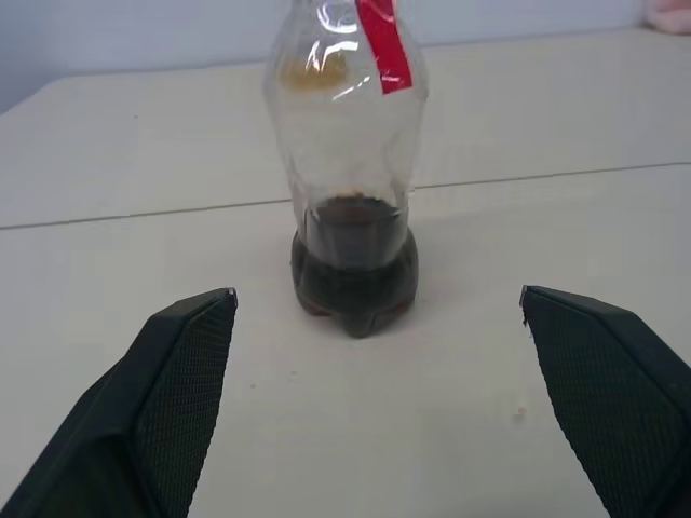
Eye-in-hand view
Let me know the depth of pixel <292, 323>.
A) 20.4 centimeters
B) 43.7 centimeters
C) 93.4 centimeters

A

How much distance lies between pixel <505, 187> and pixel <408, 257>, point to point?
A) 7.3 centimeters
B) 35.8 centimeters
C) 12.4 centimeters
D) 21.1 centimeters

C

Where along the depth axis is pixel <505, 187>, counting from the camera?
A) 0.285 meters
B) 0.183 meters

A

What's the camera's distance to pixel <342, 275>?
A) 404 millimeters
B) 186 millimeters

B

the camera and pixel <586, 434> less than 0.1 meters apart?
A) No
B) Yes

B

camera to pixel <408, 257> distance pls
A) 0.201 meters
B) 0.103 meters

A

